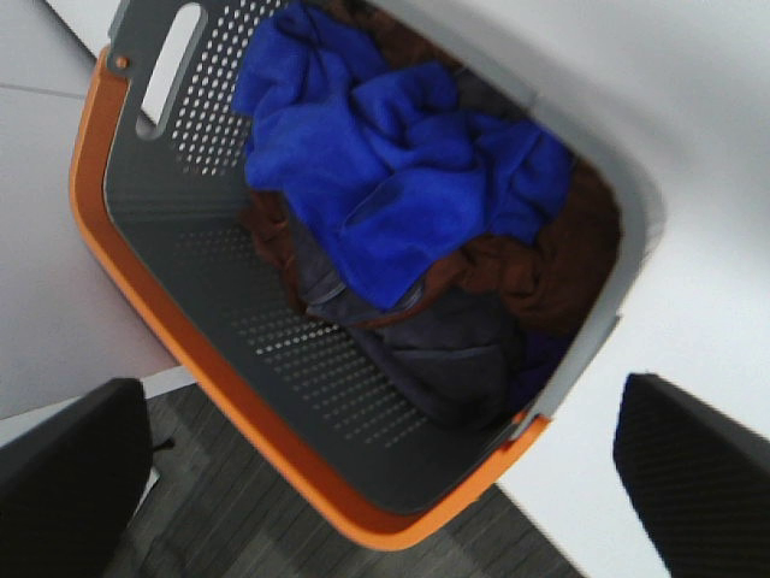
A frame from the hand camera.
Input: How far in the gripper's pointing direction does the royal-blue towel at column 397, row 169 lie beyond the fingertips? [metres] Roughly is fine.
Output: 0.30
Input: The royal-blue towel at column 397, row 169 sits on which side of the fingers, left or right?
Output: right
